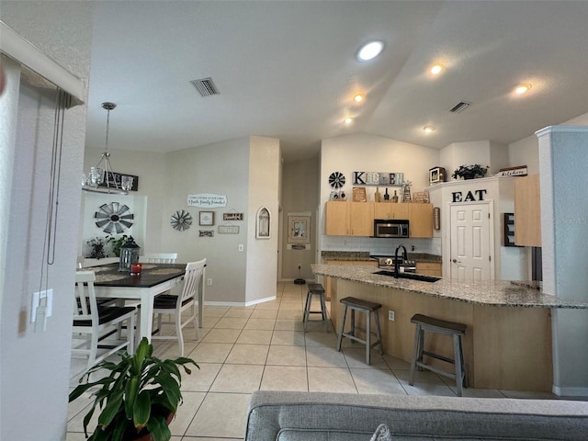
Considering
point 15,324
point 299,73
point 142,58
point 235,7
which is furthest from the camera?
point 299,73

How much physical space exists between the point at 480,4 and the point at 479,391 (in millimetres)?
3597

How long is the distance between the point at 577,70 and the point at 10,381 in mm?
5714

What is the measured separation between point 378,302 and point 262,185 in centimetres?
307

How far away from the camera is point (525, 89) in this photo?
3.74 metres

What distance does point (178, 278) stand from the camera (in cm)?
297

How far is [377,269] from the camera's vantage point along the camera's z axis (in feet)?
11.4

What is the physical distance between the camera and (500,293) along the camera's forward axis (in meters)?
2.25

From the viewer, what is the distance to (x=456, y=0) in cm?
251

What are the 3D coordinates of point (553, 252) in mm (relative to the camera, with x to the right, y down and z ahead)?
(2200, 269, 2217)

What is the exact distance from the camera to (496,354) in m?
2.29

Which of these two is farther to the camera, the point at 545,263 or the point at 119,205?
the point at 119,205

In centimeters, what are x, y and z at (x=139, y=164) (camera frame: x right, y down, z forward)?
(-309, -111, 521)

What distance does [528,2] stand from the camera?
245 cm

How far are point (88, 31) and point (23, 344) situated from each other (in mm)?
1519

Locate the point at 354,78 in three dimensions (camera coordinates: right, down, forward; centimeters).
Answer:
(82, -193, 356)

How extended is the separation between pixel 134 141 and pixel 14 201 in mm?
4354

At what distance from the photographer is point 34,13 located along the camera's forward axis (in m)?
1.08

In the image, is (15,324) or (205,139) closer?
(15,324)

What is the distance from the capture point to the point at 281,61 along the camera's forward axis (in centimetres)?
294

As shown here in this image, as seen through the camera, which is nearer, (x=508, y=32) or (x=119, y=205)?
(x=508, y=32)

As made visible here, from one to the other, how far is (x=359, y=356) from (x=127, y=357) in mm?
2377

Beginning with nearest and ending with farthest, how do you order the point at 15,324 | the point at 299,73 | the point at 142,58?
1. the point at 15,324
2. the point at 142,58
3. the point at 299,73
